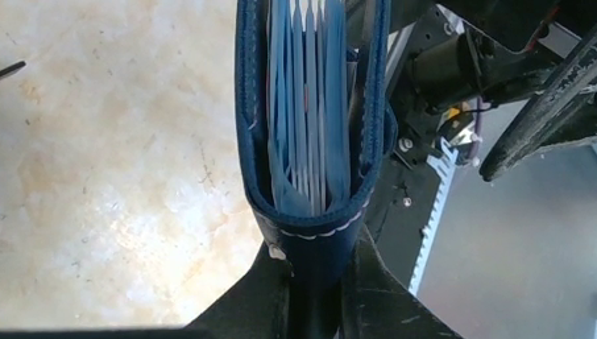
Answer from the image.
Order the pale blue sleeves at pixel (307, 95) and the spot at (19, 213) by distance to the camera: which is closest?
the pale blue sleeves at pixel (307, 95)
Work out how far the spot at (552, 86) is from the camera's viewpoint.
14.9 cm
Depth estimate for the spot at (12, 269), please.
30.1 cm
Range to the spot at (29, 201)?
31.3 cm
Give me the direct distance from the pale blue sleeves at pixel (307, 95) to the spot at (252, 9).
2.2 cm
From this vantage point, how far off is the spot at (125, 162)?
35.4 cm
